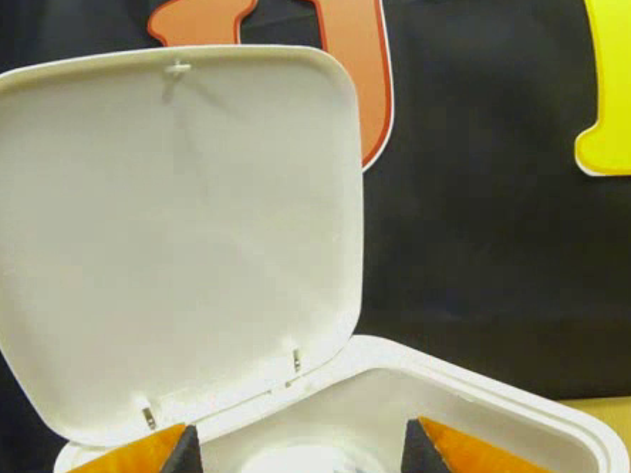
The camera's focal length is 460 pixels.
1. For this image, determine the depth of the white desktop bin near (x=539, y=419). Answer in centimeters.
17.1
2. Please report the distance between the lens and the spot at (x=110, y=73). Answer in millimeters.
165
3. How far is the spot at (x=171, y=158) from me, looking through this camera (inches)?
7.6
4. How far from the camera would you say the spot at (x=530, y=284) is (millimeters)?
412
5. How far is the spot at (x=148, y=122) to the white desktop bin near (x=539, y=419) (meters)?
0.228
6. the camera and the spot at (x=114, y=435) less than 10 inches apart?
Yes
